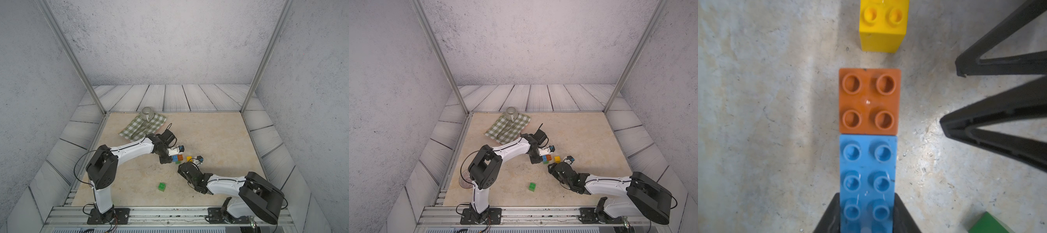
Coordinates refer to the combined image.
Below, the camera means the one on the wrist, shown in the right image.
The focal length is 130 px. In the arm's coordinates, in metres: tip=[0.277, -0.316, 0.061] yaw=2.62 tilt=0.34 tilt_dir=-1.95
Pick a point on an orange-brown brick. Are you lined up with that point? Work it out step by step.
Orange-brown brick: pixel (870, 101)
Spot straight below the gripper: (861, 194)
Error right in the image: about 0.006 m
Error up in the image: about 0.062 m
Image right, in the arm's axes = (cos(yaw), sin(yaw)) = (cos(2.62), sin(2.62)) = (-0.867, 0.498)
Image up, in the arm's axes = (-sin(yaw), cos(yaw)) = (-0.498, -0.867)
Move = error right * image right + error up * image up = 0.006 * (-0.867, 0.498) + 0.062 * (-0.498, -0.867) = (-0.036, -0.051) m
New position = tip + move = (0.277, -0.316) + (-0.036, -0.051) = (0.241, -0.367) m
Distance to move = sqrt((-0.036)^2 + (-0.051)^2) = 0.062 m
Lined up (within 0.02 m)? 0.062 >= 0.02, so no
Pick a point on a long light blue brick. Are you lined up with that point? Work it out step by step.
Long light blue brick: pixel (867, 172)
Spot straight below the gripper: (861, 194)
Error right in the image: about 0.005 m
Error up in the image: about 0.029 m
Image right, in the arm's axes = (cos(yaw), sin(yaw)) = (cos(2.62), sin(2.62)) = (-0.867, 0.498)
Image up, in the arm's axes = (-sin(yaw), cos(yaw)) = (-0.498, -0.867)
Move = error right * image right + error up * image up = 0.005 * (-0.867, 0.498) + 0.029 * (-0.498, -0.867) = (-0.019, -0.023) m
New position = tip + move = (0.277, -0.316) + (-0.019, -0.023) = (0.258, -0.339) m
Distance to move = sqrt((-0.019)^2 + (-0.023)^2) = 0.030 m
Lined up (within 0.02 m)? 0.030 >= 0.02, so no
